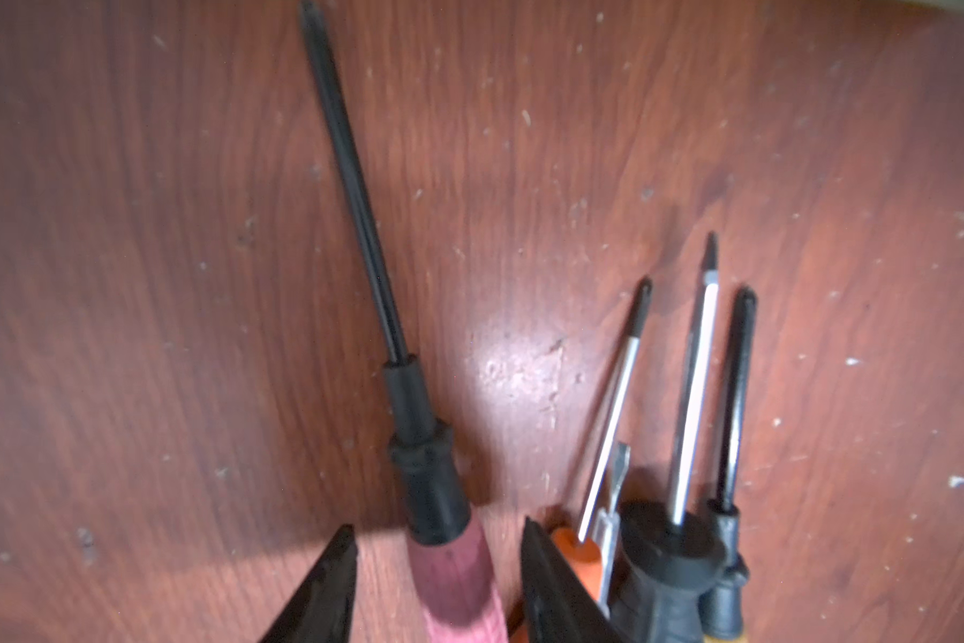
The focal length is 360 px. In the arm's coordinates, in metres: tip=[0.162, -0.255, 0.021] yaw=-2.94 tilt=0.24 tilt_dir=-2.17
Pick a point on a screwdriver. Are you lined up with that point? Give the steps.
Screwdriver: at (447, 547)
Spot straight below the gripper: (444, 530)
Offset right in the image ≈ -0.001 m
Offset up in the image ≈ 0.000 m
Image right, in the arm's axes = (cos(yaw), sin(yaw)) = (cos(-2.94), sin(-2.94)) = (-0.980, -0.200)
Image up, in the arm's axes = (-sin(yaw), cos(yaw)) = (0.200, -0.980)
Move = offset right × image right + offset up × image up = -0.001 × (-0.980, -0.200) + 0.000 × (0.200, -0.980) = (0.001, 0.000) m
Goal = tip + move = (0.162, -0.255) + (0.001, 0.000) = (0.163, -0.255) m
Length of the move = √(0.001² + 0.000²) = 0.001 m
Lined up (within 0.02 m)? 0.001 < 0.02, so yes
